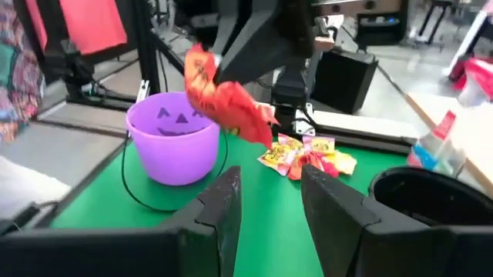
The red packet @ (225, 102) lies roughly 50 mm from the fingertips.
The three-part move needed to put the fingertips on the black bucket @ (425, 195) is 269 mm to the right, 165 mm down and 235 mm forward.
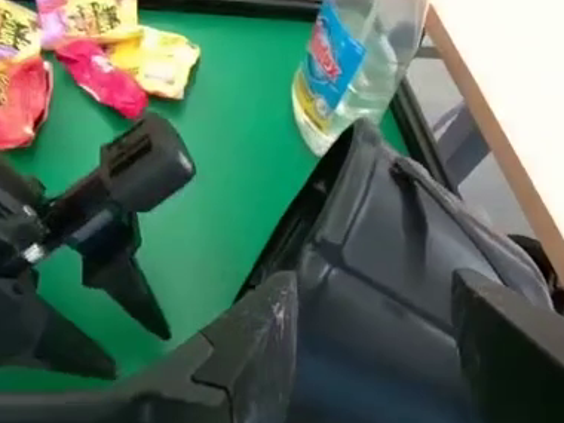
The red candy packet @ (18, 107) lies roughly 331 mm from the fingertips.
